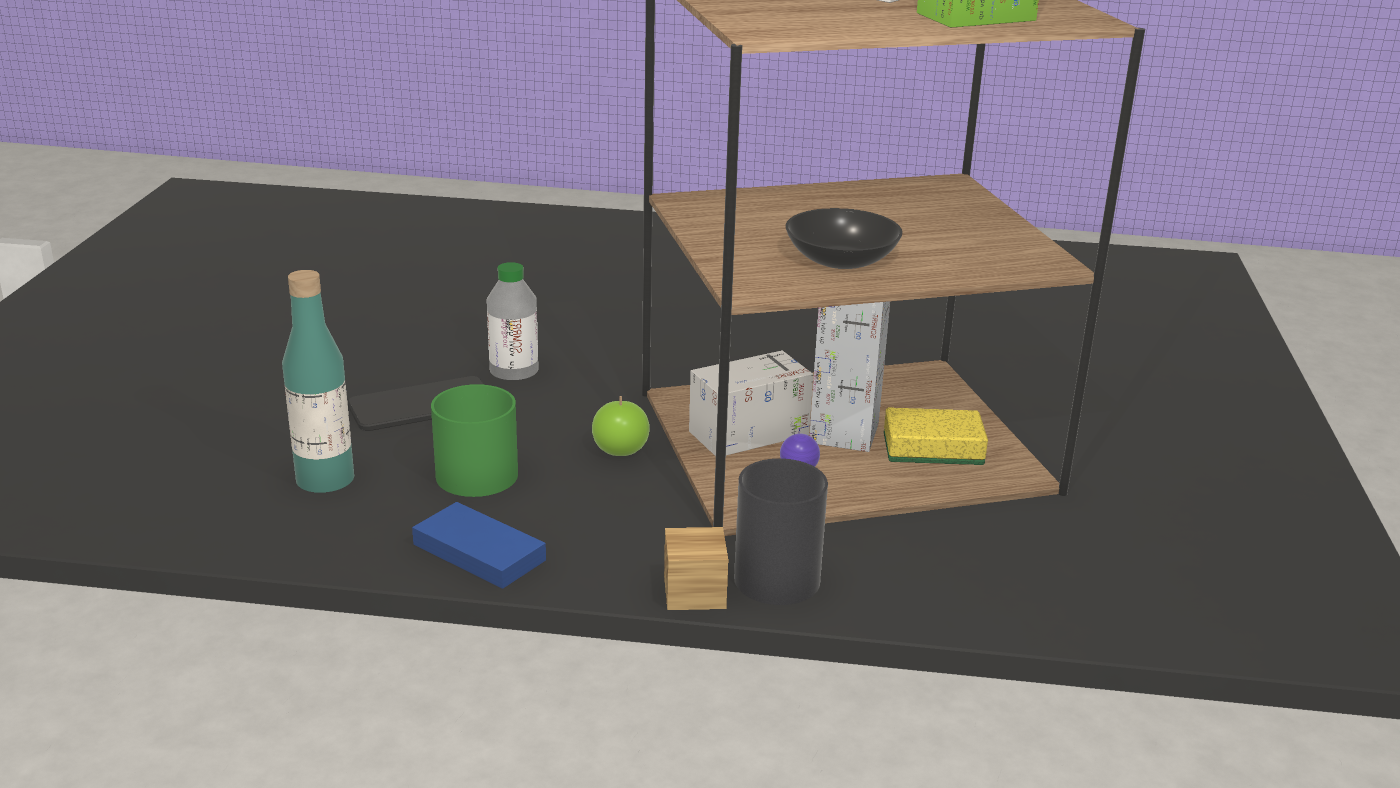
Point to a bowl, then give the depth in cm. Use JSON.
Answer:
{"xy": [843, 235], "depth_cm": 148.4}

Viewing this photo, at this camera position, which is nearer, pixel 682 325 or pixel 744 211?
pixel 744 211

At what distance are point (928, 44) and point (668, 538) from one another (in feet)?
1.649

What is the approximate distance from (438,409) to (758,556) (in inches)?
15.77

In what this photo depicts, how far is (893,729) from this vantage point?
2518 mm

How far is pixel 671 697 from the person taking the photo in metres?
2.578

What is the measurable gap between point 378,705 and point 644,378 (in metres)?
1.118

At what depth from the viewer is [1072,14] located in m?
1.364

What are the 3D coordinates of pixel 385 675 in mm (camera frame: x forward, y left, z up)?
(2611, 565, -506)

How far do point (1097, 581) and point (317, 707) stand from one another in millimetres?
1581

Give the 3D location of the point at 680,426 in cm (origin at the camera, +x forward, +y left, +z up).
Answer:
(164.1, 2.2, -3.7)

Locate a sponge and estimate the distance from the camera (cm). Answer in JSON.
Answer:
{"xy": [935, 436], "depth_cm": 156.9}

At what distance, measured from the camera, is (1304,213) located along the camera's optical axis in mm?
4552

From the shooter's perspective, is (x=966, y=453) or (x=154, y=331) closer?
(x=966, y=453)

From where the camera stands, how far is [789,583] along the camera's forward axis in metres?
1.345

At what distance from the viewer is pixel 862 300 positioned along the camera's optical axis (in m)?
1.374

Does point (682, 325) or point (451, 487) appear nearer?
point (451, 487)

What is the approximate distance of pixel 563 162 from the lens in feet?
16.011

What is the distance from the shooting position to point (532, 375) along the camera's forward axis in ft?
5.770
